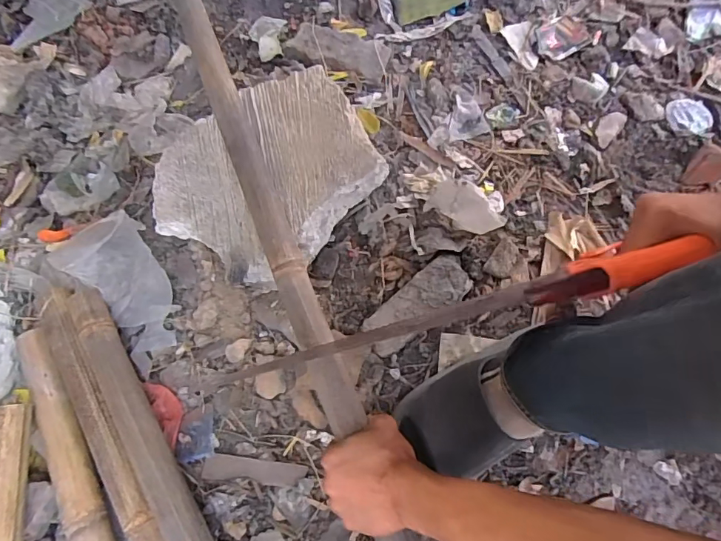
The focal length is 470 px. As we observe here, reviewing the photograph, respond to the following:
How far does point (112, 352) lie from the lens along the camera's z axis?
58.4 centimetres

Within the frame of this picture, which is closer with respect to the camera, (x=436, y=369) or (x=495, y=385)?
(x=495, y=385)

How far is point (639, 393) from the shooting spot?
27.0 centimetres

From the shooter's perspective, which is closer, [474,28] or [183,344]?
[183,344]

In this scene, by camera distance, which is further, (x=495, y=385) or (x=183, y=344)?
(x=183, y=344)

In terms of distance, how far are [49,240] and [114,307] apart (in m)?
0.151

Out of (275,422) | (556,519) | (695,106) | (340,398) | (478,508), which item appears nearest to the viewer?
(556,519)

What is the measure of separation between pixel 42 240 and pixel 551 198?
2.402ft

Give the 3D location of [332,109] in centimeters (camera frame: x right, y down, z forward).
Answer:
(-3.7, -21.6, 62.5)

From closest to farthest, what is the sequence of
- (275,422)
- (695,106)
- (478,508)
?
(478,508), (275,422), (695,106)

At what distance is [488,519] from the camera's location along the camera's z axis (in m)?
0.357

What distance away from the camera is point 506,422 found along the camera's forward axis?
0.506 meters

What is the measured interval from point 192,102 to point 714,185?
0.791m

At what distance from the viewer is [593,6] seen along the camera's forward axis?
79.2 cm

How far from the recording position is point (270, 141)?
0.634m

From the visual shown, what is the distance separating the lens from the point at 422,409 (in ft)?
1.837

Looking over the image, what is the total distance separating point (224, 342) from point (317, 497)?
0.232 m

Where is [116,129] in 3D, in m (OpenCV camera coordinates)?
(-0.371, -0.215, 0.711)

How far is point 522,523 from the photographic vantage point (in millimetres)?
334

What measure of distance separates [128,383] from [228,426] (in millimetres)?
134

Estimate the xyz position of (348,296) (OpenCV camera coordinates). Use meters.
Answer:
(-0.016, 0.035, 0.627)

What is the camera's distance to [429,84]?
73.2 centimetres

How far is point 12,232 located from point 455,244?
0.632 m
